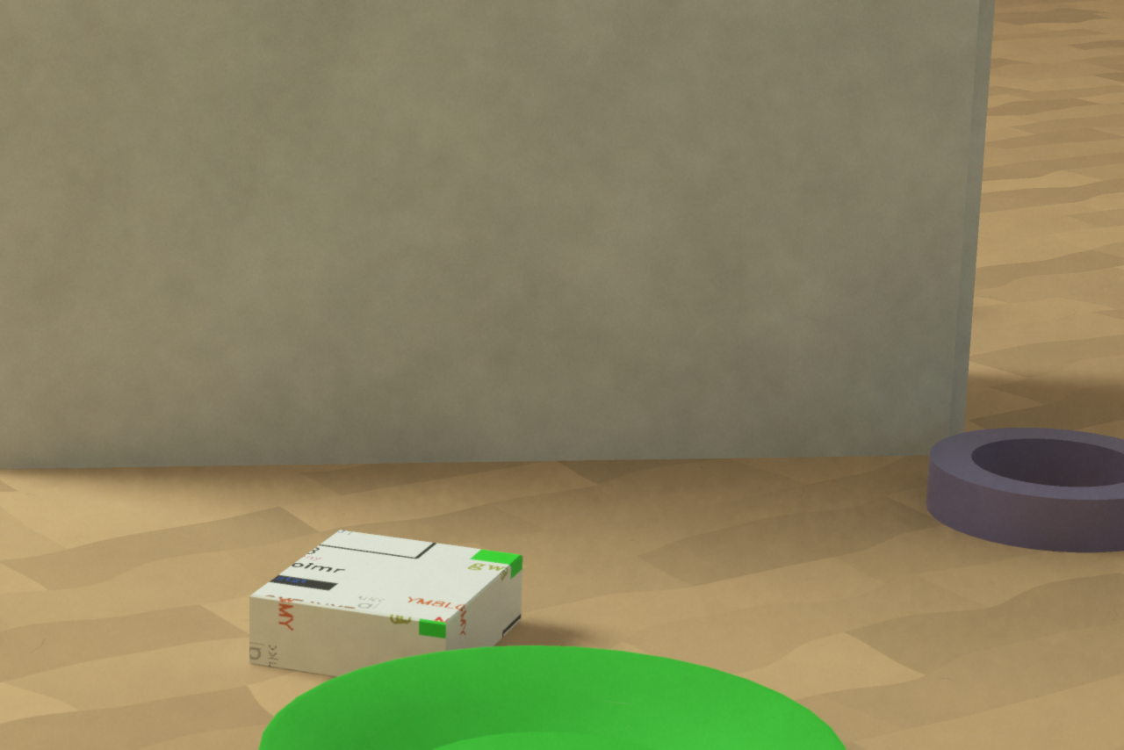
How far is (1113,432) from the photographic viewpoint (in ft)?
4.491

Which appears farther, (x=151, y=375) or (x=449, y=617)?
(x=151, y=375)

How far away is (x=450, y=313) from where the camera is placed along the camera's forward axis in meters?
1.263

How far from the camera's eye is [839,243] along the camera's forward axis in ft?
4.212

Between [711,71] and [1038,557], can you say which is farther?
[711,71]

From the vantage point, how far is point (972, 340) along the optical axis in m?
1.547

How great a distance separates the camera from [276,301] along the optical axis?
1248 mm

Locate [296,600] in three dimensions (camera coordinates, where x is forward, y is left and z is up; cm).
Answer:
(100.7, 9.8, -8.3)

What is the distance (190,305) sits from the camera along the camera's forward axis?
4.076 feet

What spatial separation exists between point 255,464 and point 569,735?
1.172 feet

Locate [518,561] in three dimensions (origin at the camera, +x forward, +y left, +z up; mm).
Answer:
(1062, 17, -73)

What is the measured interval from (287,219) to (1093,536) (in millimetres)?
386

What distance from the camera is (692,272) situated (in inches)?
50.24

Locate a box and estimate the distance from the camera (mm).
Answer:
[382, 603], 1006 mm

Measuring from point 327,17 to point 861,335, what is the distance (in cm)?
29.6

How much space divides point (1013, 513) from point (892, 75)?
8.68 inches

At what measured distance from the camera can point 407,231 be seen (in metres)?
1.250

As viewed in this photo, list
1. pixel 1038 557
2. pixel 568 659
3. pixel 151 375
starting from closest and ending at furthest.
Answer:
pixel 568 659
pixel 1038 557
pixel 151 375
